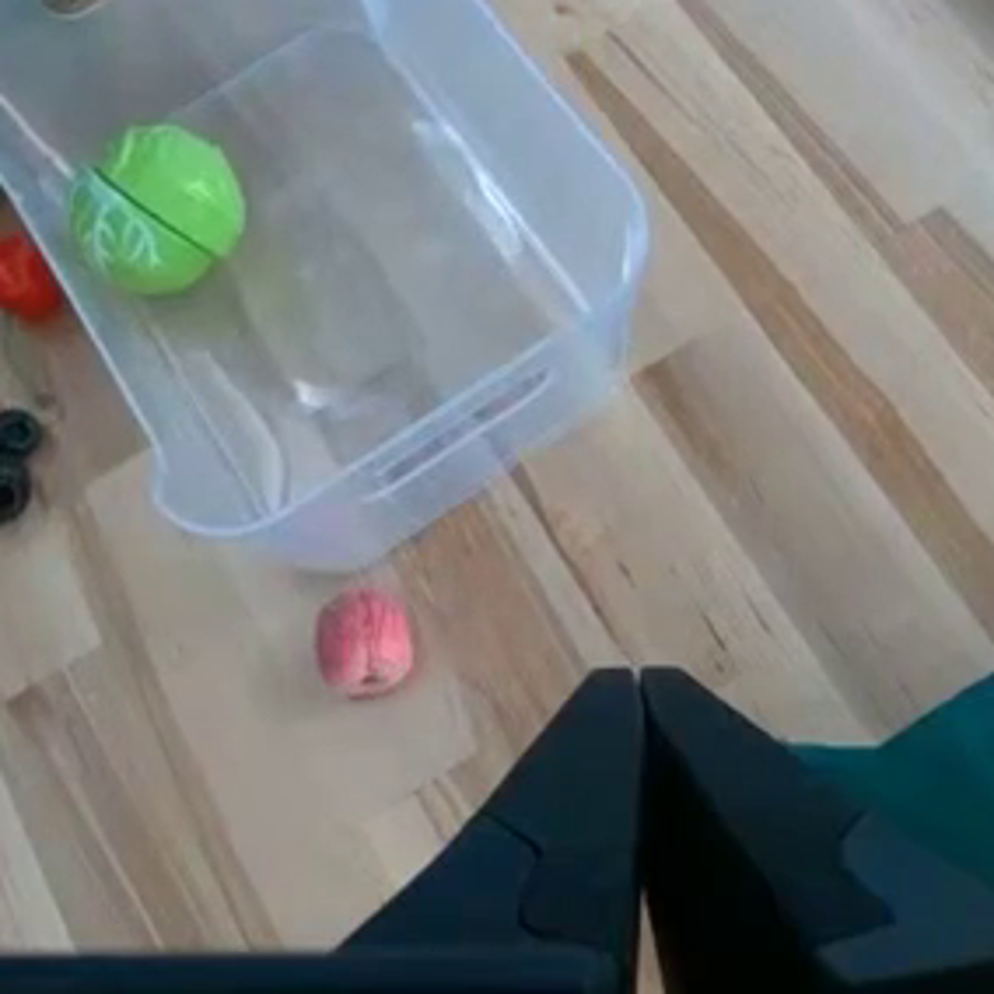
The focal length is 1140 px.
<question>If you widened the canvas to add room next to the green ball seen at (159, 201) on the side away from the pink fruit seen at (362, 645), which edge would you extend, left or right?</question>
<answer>Left</answer>
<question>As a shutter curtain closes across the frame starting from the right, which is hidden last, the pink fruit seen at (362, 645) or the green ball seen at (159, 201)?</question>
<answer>The green ball</answer>
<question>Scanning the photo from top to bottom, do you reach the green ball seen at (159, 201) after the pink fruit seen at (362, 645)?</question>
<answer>No</answer>
